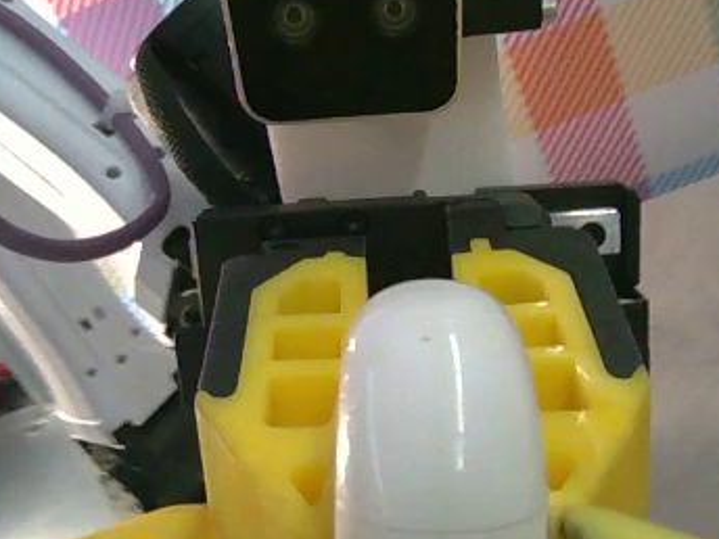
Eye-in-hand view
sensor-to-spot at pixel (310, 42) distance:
14.8 cm
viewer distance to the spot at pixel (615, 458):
10.5 cm
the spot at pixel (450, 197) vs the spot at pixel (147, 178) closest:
The spot at pixel (450, 197)
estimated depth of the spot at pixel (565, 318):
12.8 cm
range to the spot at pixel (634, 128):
75.6 cm
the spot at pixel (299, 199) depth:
17.7 cm
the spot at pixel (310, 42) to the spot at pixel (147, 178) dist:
17.0 cm
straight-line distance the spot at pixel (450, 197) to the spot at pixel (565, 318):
5.0 cm
